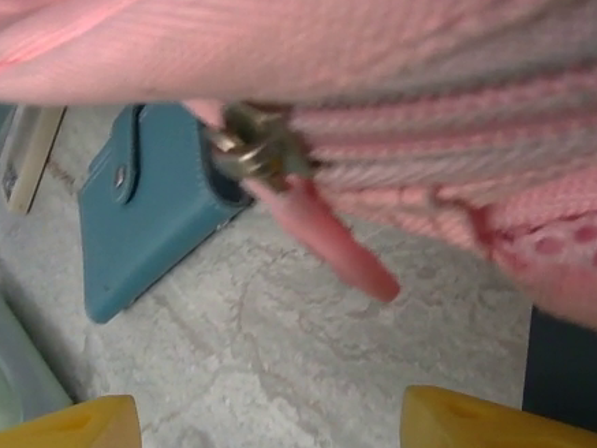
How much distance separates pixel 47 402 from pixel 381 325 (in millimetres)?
188

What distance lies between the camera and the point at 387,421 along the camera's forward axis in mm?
139

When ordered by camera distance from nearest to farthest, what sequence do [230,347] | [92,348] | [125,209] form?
1. [230,347]
2. [125,209]
3. [92,348]

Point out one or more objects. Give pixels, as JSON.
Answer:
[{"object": "bag", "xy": [370, 10]}]

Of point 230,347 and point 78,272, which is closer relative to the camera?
point 230,347

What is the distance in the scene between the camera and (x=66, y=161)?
0.307m

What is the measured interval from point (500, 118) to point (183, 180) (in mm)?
148

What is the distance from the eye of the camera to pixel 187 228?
18.3 cm

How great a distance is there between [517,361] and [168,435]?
14.2 cm

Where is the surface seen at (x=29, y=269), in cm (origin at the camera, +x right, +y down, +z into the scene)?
(-17.5, 3.0, 33.5)

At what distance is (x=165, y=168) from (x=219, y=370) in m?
0.076

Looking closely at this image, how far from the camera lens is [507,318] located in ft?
0.393

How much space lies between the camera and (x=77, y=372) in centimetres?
26.9

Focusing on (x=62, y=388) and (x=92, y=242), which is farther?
(x=62, y=388)

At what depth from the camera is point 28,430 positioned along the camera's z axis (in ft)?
0.246

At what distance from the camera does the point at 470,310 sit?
12.6 cm

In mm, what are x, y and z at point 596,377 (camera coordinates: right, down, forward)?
(51, 27, 96)

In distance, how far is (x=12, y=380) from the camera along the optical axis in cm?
25.3
